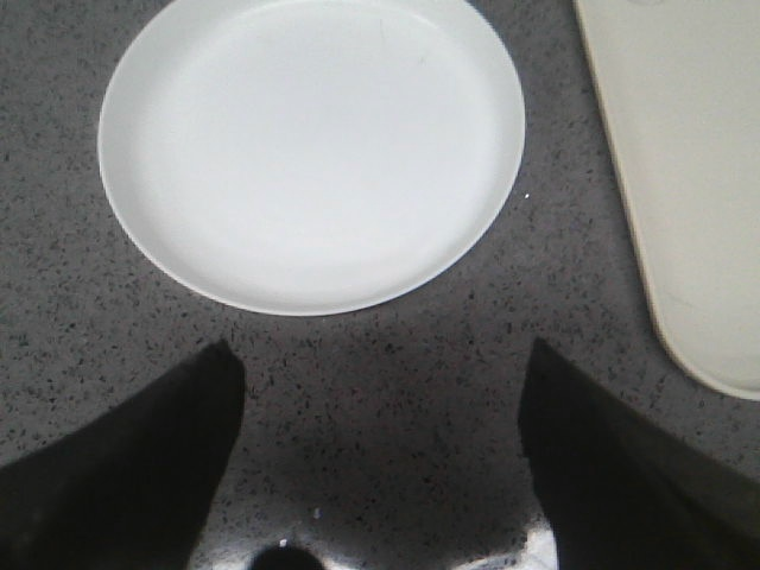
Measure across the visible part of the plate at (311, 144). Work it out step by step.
True size: about 17.8 cm
Edges: (99, 157), (520, 157)
Apparent size = 520 - 99 = 421 px
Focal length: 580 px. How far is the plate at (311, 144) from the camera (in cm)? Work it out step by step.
Distance = focal length * true size / apparent size = 580 * 17.8 / 421 = 24.5 cm
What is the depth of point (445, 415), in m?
0.224
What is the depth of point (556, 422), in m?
0.103
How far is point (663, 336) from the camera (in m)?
0.221
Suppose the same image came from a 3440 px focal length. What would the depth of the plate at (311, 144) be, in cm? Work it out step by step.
Distance = focal length * true size / apparent size = 3440 * 17.8 / 421 = 145.4 cm
